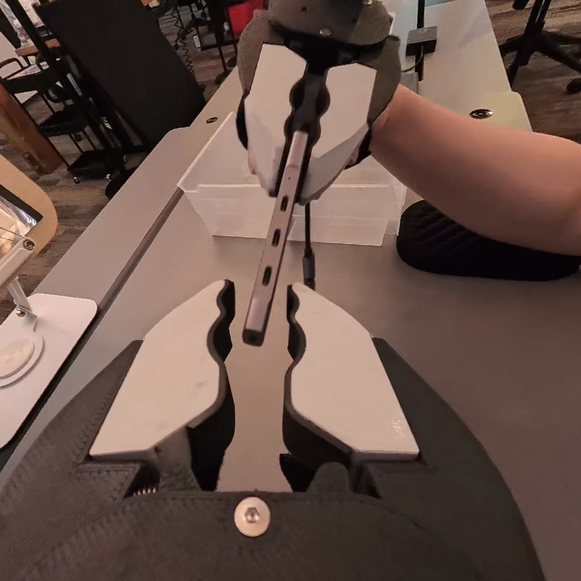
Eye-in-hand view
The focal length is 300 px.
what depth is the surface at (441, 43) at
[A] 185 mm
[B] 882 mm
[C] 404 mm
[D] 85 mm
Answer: B
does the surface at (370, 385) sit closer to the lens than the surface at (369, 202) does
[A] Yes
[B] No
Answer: A
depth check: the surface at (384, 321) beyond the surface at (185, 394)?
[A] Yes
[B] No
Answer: A
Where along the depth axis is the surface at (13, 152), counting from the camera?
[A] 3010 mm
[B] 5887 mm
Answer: A
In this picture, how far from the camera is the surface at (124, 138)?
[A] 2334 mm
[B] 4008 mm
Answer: A
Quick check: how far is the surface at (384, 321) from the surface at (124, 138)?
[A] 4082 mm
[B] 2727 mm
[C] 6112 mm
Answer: B
